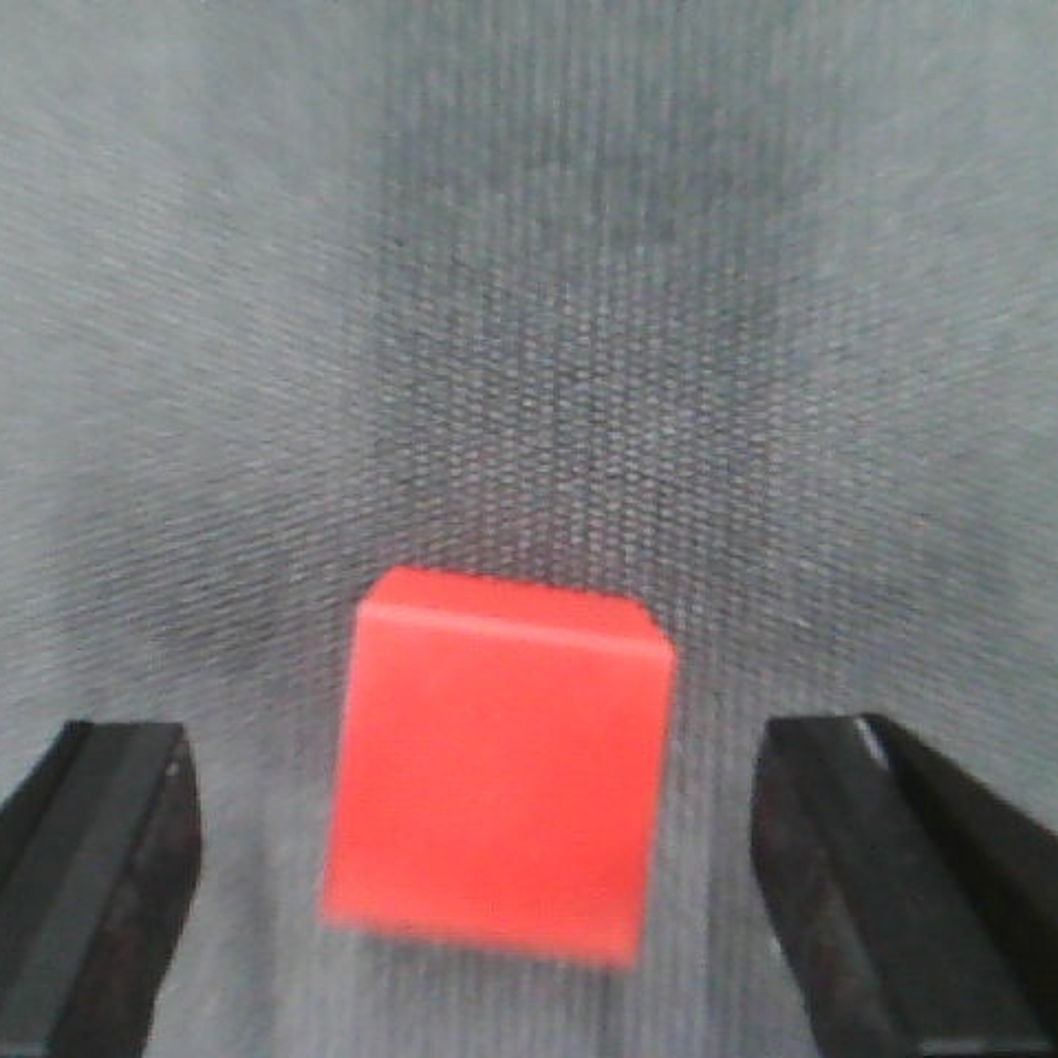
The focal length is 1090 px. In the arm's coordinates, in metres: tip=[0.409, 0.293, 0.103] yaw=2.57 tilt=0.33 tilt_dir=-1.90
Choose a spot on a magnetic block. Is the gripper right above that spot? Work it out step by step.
Magnetic block: pixel (501, 750)
Going straight down, the gripper lands at: (464, 764)
Offset right in the image ≈ 0.004 m
Offset up in the image ≈ 0.001 m
Image right, in the arm's axes = (cos(yaw), sin(yaw)) = (cos(2.57), sin(2.57)) = (-0.841, 0.541)
Image up, in the arm's axes = (-sin(yaw), cos(yaw)) = (-0.541, -0.841)
Move = offset right × image right + offset up × image up = 0.004 × (-0.841, 0.541) + 0.001 × (-0.541, -0.841) = (-0.004, 0.001) m
New position = tip + move = (0.409, 0.293) + (-0.004, 0.001) = (0.405, 0.294) m
Length of the move = √((-0.004)² + 0.001²) = 0.004 m
Lined up (within 0.02 m)? 0.004 < 0.02, so yes
